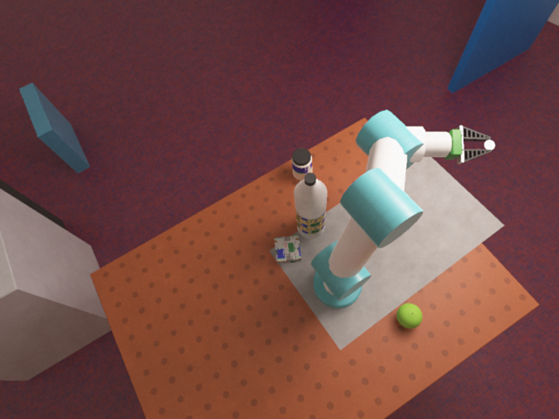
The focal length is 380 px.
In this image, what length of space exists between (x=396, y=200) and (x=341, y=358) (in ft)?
1.823

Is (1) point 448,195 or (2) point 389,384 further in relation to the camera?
(1) point 448,195

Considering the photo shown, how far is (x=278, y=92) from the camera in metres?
2.571

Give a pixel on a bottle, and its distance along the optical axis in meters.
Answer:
(310, 206), 0.980 meters

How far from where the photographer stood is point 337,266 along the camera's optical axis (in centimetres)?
89.8

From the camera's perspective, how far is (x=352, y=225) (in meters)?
0.775

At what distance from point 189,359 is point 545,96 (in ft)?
8.519

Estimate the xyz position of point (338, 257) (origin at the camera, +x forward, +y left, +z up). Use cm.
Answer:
(87.6, -13.7, -11.1)

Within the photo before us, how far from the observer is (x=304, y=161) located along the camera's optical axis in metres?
1.188

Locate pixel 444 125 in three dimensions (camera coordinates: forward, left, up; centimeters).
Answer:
(234.7, -102.5, 52.5)

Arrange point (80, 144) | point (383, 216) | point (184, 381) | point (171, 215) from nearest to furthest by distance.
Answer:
1. point (383, 216)
2. point (184, 381)
3. point (171, 215)
4. point (80, 144)

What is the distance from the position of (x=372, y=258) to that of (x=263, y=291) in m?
0.346

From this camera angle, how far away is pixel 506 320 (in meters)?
1.044

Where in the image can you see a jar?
(301, 163)

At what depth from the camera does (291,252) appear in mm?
1147

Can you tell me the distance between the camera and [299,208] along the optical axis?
1.017 meters

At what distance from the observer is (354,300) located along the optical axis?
1.068 m

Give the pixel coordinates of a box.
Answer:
(287,250)

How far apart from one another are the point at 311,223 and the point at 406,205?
42.0 centimetres

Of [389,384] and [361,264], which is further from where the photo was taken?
[389,384]
